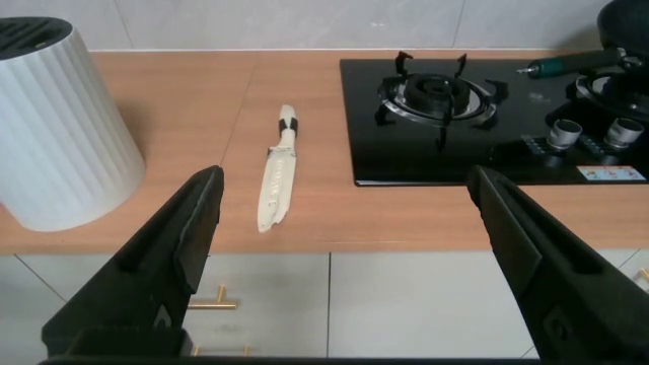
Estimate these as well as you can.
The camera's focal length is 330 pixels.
Operator: Which has the lower depth value, the point at 515,136 or the point at 47,203?
Robot: The point at 47,203.
Operator: Please report the distance between the lens and the knife at 277,183. Report lengths in cm.
Robot: 41.6 cm.
Operator: How far does the point at 106,247 lie from the point of view of this shot (cm)?
Robot: 37.6 cm.
Operator: Give me the range from the camera to the point at 470,222. Report lengths in cm.
Robot: 39.0 cm.
Operator: Find the depth of the point at 321,210. Report lengths in cm.
Robot: 40.1 cm.
Operator: What's the depth of the point at 316,228 in this frame (cm)?
Robot: 38.4 cm.
Operator: Where along the depth axis is the point at 61,146, counting from the camera (cm)?
Robot: 34.7 cm.
